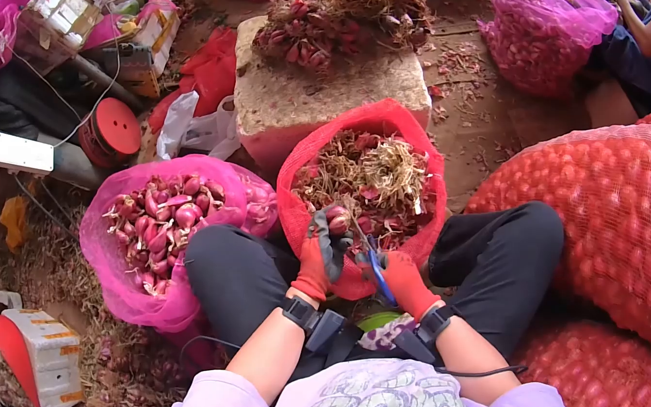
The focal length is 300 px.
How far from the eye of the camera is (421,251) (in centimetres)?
54.9

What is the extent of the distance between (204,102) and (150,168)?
520 millimetres

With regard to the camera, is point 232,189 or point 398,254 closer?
point 398,254

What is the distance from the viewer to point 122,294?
1.481 ft

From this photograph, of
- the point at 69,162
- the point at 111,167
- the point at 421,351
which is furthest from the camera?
the point at 111,167

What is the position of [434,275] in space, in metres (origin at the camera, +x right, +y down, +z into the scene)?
(0.271, 0.179, 0.690)

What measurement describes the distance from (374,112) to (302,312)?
0.409 meters

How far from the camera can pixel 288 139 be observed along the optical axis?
660 millimetres

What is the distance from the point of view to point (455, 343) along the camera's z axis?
14.01 inches

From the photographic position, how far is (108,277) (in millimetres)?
461

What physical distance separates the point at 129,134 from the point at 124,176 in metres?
0.654

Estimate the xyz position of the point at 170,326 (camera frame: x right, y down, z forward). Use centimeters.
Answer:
(-28.9, 23.8, 47.6)

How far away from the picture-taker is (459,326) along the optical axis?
365 millimetres

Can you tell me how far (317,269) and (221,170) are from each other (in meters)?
0.294

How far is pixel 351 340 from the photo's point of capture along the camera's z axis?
1.557 ft

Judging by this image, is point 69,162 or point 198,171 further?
point 69,162

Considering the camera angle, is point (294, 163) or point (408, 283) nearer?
point (408, 283)

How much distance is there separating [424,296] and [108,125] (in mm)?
1142

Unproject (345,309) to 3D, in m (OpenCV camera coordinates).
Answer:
(0.062, 0.313, 0.844)

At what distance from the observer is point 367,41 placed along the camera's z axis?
644 millimetres

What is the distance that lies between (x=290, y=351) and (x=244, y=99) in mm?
555

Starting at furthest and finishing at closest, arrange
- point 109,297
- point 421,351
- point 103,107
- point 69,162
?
point 103,107 → point 69,162 → point 109,297 → point 421,351

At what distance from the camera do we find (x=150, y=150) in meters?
1.034
